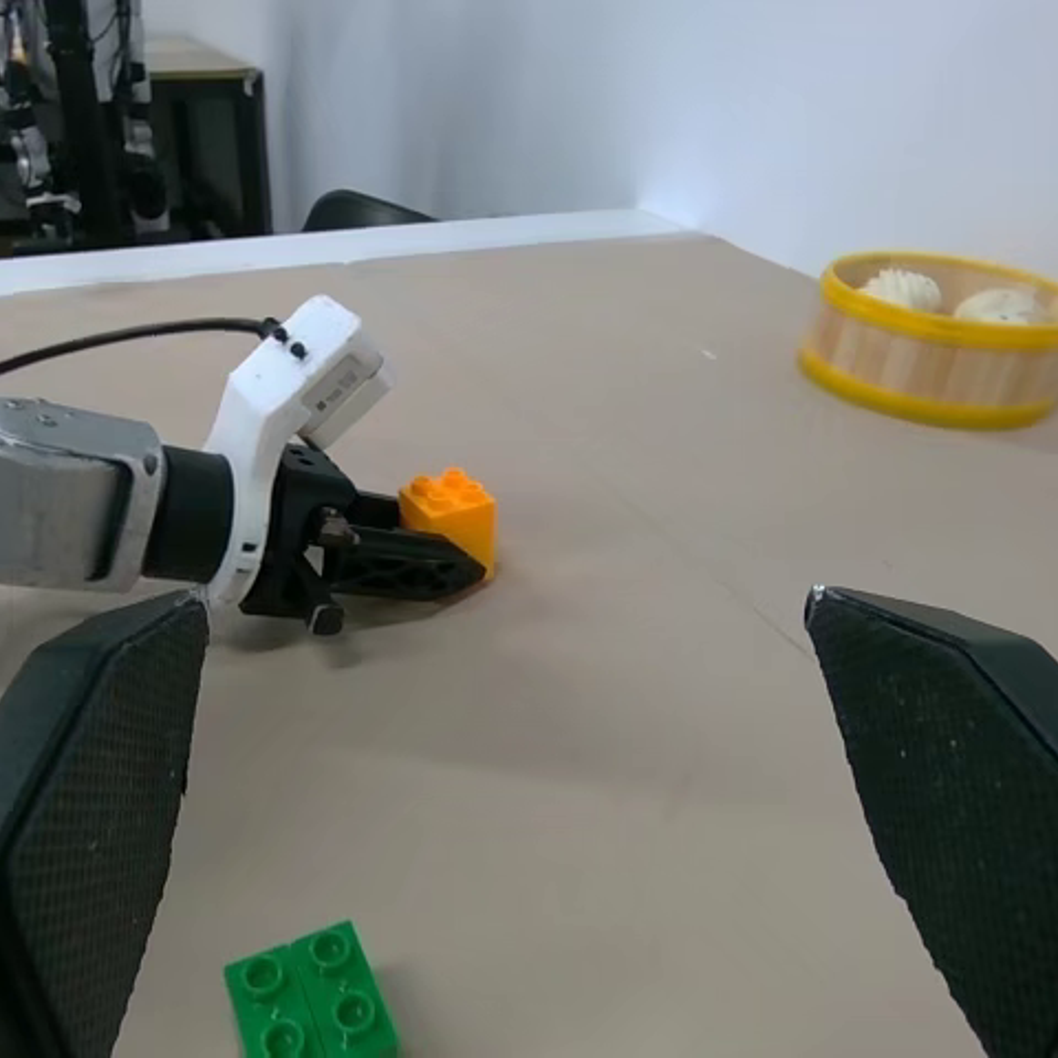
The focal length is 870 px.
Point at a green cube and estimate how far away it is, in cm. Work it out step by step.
Position in the image: (296, 1003)
Edges: (237, 1021), (378, 987)
Size in pixels = sqrt((378 - 237)^2 + (1021 - 987)^2) = 145 px
Physical size: about 3.2 cm
Depth = focal length * physical size / size in pixels = 870 * 3.2 / 145 = 19.2 cm
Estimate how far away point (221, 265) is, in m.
0.752
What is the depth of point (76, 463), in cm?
26.2
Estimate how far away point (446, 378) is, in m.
0.544
